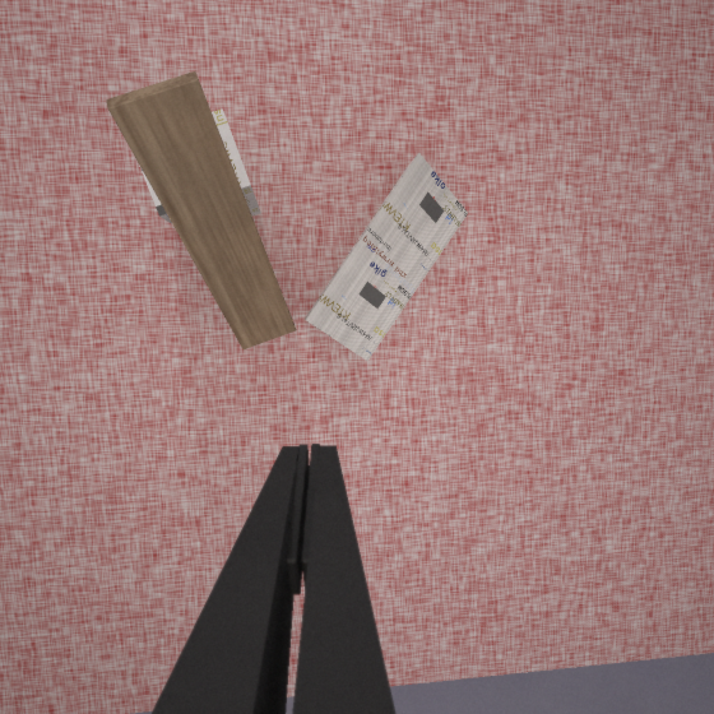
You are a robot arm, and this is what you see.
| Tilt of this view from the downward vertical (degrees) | 8 |
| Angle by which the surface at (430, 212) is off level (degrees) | 35 |
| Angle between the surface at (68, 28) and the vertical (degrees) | 90 |
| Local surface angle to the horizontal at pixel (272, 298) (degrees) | 49 |
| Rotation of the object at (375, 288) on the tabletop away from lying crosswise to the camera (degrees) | 56 |
